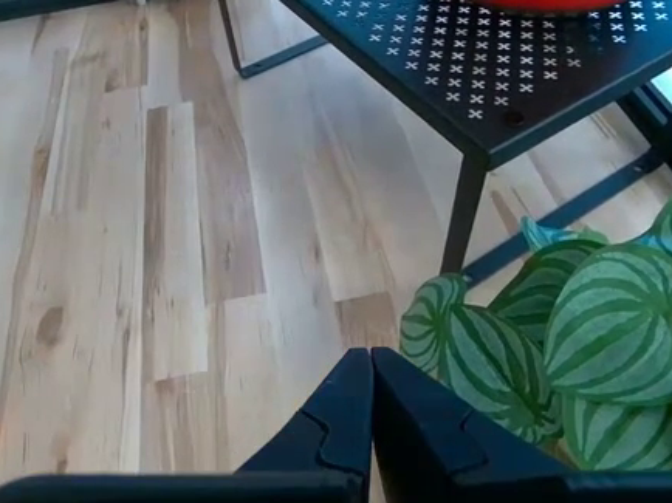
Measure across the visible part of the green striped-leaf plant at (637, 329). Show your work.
Physical size: about 5.6 cm
Opposite edges: (637, 245), (637, 404)
Size in the image = 404 - 245 = 159 px
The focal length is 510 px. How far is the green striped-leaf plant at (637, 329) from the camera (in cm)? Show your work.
Distance = focal length * physical size / size in the image = 510 * 5.6 / 159 = 18.0 cm
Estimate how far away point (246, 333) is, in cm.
33.6
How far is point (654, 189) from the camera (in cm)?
37.6
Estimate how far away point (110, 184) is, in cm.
42.4
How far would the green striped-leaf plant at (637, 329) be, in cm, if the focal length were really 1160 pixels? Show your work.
Distance = focal length * physical size / size in the image = 1160 * 5.6 / 159 = 40.9 cm
